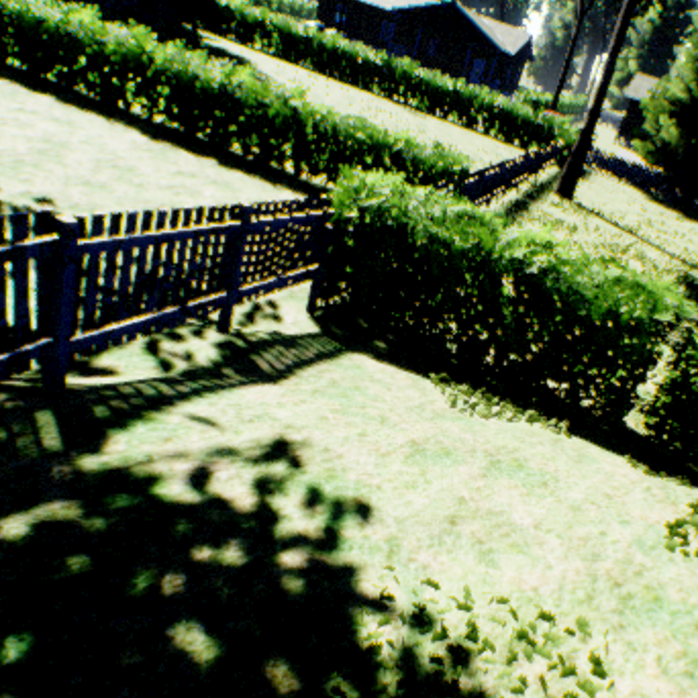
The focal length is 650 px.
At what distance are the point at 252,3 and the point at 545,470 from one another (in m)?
85.4

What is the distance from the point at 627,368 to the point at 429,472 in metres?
4.85

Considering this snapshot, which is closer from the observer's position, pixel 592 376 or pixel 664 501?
pixel 664 501

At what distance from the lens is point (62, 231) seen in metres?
5.22

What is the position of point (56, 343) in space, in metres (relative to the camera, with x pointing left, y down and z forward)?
(2.21, 0.00, 5.53)

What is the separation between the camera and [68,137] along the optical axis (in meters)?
15.6

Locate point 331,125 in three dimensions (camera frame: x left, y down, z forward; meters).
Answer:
(0.26, -5.23, 16.63)

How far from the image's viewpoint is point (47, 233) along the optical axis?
5.18 metres

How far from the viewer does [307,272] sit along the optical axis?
961cm

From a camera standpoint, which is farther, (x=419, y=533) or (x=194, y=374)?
(x=194, y=374)

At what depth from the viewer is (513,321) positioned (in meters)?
9.10

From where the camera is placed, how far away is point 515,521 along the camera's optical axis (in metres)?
4.87

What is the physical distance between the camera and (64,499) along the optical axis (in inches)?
169

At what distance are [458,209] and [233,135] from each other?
31.6 feet

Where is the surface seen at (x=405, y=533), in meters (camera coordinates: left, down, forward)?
(-0.40, 1.28, 4.39)

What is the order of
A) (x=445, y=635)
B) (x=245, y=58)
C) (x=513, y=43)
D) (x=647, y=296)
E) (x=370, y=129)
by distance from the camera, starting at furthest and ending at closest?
(x=513, y=43), (x=245, y=58), (x=370, y=129), (x=647, y=296), (x=445, y=635)

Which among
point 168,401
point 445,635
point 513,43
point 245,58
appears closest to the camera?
point 445,635

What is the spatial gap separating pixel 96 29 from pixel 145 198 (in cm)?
739

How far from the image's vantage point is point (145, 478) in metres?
4.62

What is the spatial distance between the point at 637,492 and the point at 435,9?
64658 millimetres

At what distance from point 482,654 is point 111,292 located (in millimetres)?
4321

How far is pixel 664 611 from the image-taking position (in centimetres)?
398

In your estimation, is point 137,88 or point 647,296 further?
point 137,88
